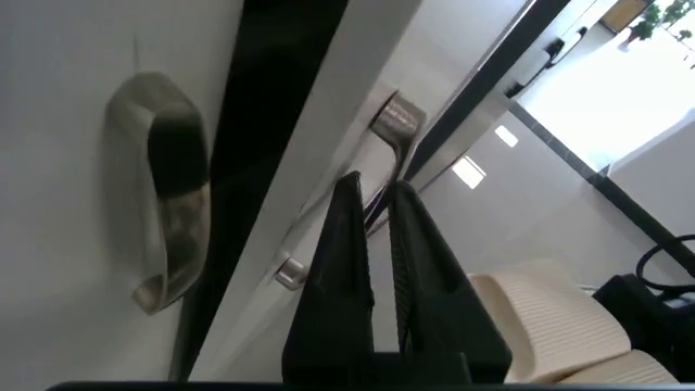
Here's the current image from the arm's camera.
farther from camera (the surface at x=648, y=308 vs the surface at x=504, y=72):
surface at x=504, y=72
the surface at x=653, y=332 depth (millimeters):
267
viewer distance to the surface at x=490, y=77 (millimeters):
437
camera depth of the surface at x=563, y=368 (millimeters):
223
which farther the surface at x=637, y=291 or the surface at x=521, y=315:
surface at x=637, y=291
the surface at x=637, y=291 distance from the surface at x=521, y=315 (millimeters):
129
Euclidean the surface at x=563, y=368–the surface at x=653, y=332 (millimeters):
105
